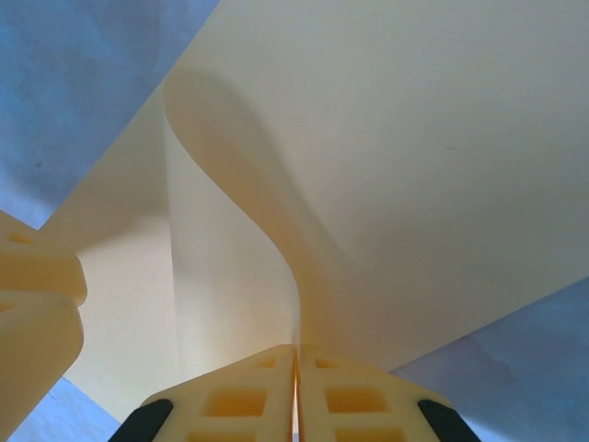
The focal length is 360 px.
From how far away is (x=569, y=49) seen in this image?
0.199ft

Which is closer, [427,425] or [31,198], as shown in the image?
[427,425]

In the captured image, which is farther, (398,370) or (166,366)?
(166,366)

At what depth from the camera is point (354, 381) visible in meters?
0.070

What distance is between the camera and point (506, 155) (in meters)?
0.068

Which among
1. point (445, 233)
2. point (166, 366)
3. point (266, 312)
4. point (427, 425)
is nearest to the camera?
point (427, 425)

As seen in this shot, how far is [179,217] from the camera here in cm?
10.5

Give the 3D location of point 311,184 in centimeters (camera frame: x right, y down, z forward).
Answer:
(0.4, -1.0, 8.6)

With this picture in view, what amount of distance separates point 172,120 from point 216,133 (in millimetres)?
14

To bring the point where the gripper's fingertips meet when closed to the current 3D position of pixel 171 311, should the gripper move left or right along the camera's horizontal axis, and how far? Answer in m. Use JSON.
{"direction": "left", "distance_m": 0.040}

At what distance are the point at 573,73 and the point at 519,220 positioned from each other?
0.027m

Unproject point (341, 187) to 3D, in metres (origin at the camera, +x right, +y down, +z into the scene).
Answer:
(0.011, -0.009, 0.083)

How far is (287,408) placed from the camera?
0.203 feet

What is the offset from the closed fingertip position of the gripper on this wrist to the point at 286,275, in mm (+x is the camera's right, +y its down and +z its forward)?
(-3, -22, 2)

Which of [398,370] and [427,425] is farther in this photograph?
[398,370]

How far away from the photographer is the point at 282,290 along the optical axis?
0.317 ft

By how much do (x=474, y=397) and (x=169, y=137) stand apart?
100 mm

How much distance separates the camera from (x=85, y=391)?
151 mm

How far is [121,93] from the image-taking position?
10.2cm

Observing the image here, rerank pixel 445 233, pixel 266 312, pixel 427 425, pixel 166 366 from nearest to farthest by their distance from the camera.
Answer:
pixel 427 425 < pixel 445 233 < pixel 266 312 < pixel 166 366

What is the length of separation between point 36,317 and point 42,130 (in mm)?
74

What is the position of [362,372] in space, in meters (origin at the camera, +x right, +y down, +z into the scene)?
(0.014, 0.030, 0.073)

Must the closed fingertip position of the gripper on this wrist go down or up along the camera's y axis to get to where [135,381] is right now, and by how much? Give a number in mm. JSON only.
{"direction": "down", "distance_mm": 23}

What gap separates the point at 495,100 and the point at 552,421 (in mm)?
69

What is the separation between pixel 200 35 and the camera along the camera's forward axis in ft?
0.286

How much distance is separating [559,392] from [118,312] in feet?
0.424

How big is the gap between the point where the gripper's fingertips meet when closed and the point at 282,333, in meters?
0.010
